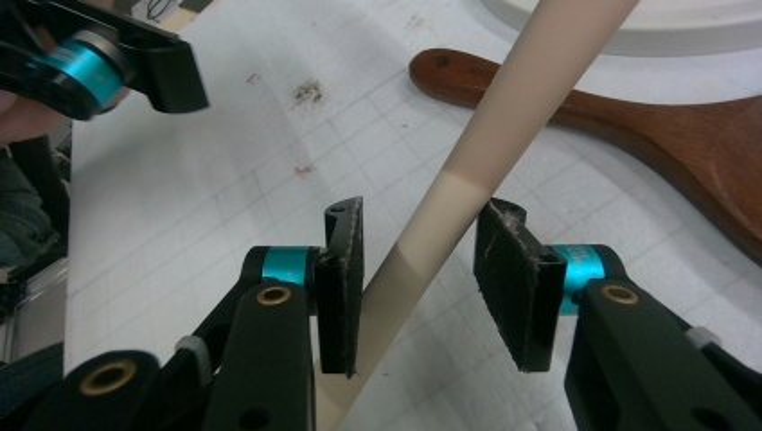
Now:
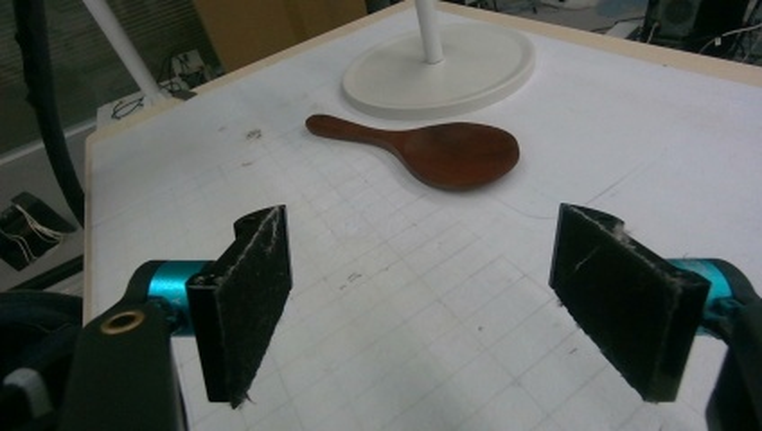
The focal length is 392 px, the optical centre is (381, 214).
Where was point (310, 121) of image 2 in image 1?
[418, 65]
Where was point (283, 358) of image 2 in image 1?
out of view
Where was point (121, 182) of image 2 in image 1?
[107, 194]
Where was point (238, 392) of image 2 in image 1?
on the gripper
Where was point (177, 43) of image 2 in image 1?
out of view
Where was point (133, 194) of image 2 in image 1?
[124, 227]
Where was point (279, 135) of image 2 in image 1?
[357, 96]
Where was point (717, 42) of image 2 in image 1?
out of view
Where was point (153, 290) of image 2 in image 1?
on the gripper
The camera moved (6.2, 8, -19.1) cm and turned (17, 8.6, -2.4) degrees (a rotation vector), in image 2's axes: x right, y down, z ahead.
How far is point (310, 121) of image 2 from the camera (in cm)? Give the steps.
Same point in image 1: (418, 65)
Lens distortion: small
With the camera's turn undone = (418, 65) rotated by (-17, -8.6, 2.4) degrees = (362, 189)
Disparity in y = 189 - 121 = 68 px
Pixels from centre = 189 - 214 = -25 px
Depth = (focal length * move down - pixels from centre * move ahead) / disparity = (392 * 8 - (-25) * (-19.1)) / 68 = (3136 - 477.5) / 68 = 2658.5 / 68 = 39.1 cm
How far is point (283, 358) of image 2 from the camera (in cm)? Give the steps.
Same point in image 1: out of view, so can't triangulate
Depth ~ 21.6 cm
